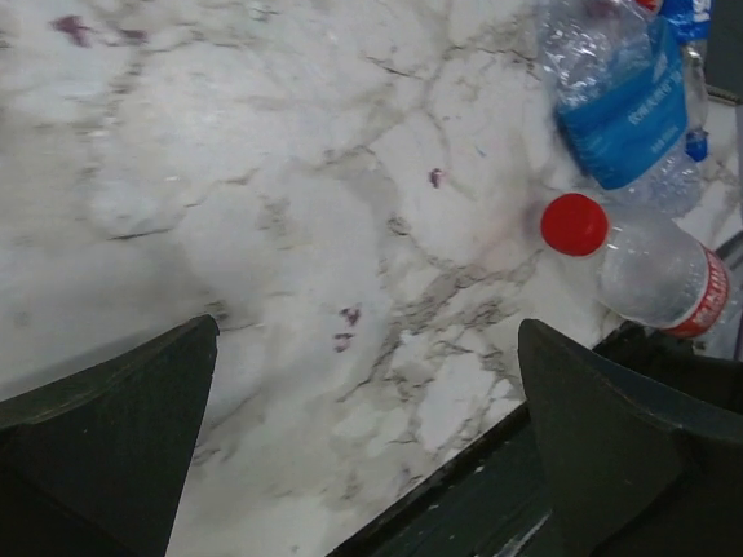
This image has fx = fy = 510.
which one closer to gripper, the blue-capped bottle at x=610, y=56 or the blue cap at x=697, y=142?

The blue-capped bottle.

